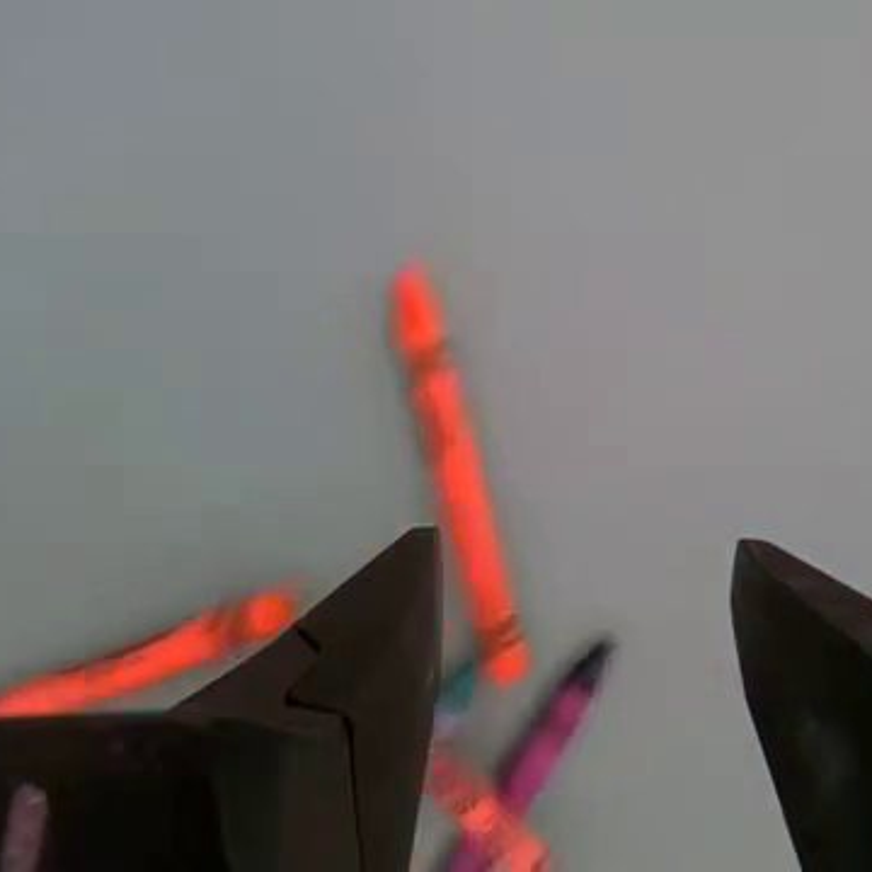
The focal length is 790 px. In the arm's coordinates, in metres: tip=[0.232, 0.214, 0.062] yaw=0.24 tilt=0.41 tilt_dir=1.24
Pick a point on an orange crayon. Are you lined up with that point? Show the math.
Orange crayon: pixel (451, 473)
Where the gripper would land: (503, 520)
Error right in the image ≈ -0.012 m
Error up in the image ≈ 0.010 m
Image right, in the arm's axes = (cos(yaw), sin(yaw)) = (cos(0.24), sin(0.24)) = (0.971, 0.238)
Image up, in the arm's axes = (-sin(yaw), cos(yaw)) = (-0.238, 0.971)
Move = error right * image right + error up * image up = -0.012 * (0.971, 0.238) + 0.010 * (-0.238, 0.971) = (-0.014, 0.007) m
Target = tip + move = (0.232, 0.214) + (-0.014, 0.007) = (0.218, 0.221) m
Distance to move = sqrt((-0.014)^2 + 0.007^2) = 0.016 m
Lined up (within 0.02 m)? 0.016 < 0.02, so yes
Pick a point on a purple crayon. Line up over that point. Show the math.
Purple crayon: pixel (548, 727)
Where the gripper would land: (503, 520)
Error right in the image ≈ 0.010 m
Error up in the image ≈ -0.045 m
Image right, in the arm's axes = (cos(yaw), sin(yaw)) = (cos(0.24), sin(0.24)) = (0.971, 0.238)
Image up, in the arm's axes = (-sin(yaw), cos(yaw)) = (-0.238, 0.971)
Move = error right * image right + error up * image up = 0.010 * (0.971, 0.238) + (-0.045) * (-0.238, 0.971) = (0.020, -0.041) m
Target = tip + move = (0.232, 0.214) + (0.020, -0.041) = (0.252, 0.173) m
Distance to move = sqrt(0.020^2 + (-0.041)^2) = 0.046 m
Already lined up (within 0.02 m)? 0.046 >= 0.02, so no
